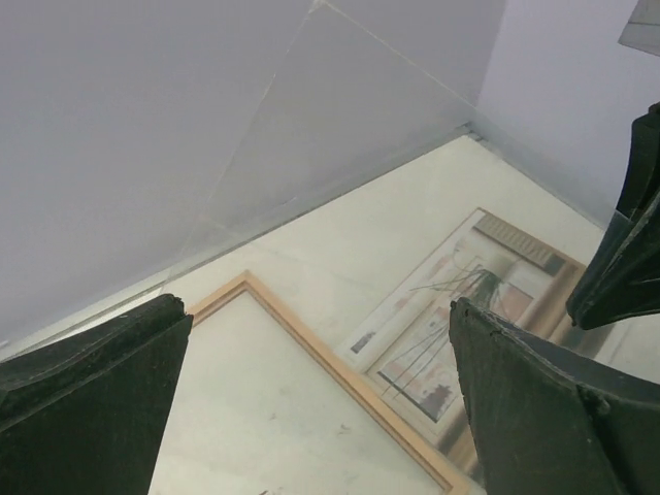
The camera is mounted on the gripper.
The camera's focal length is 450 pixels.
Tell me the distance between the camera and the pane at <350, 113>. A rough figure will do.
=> about 77 cm
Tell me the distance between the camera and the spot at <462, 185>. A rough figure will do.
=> about 87 cm
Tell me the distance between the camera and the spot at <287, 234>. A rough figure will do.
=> about 79 cm
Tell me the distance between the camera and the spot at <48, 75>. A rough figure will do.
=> about 46 cm
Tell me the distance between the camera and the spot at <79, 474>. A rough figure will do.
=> about 9 cm
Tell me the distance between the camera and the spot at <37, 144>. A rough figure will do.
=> about 50 cm
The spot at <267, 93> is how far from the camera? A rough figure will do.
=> about 64 cm
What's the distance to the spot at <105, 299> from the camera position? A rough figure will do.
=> about 71 cm
